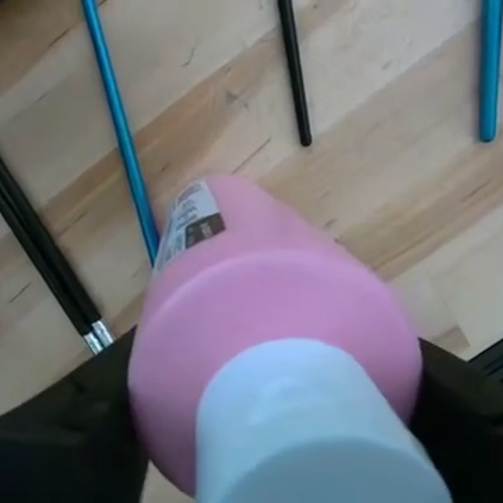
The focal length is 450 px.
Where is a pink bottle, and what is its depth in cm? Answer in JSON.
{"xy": [277, 358], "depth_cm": 6.8}
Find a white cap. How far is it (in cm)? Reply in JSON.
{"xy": [305, 440], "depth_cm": 4.9}
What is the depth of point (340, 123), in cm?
19.4
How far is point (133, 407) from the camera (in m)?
0.08
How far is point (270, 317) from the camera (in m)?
0.07
